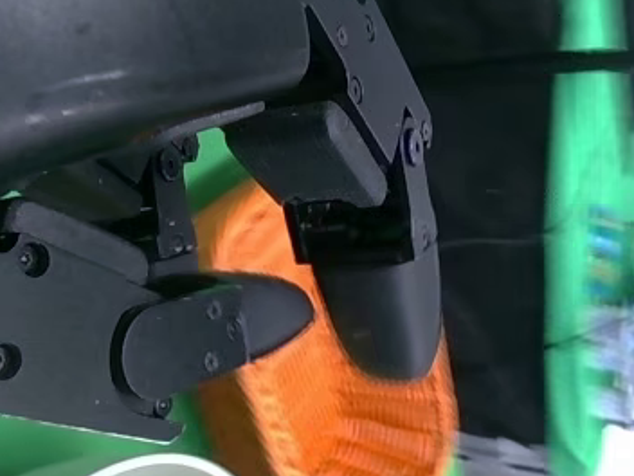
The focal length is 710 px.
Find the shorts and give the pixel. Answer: no shorts visible
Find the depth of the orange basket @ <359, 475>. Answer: 20.6 inches
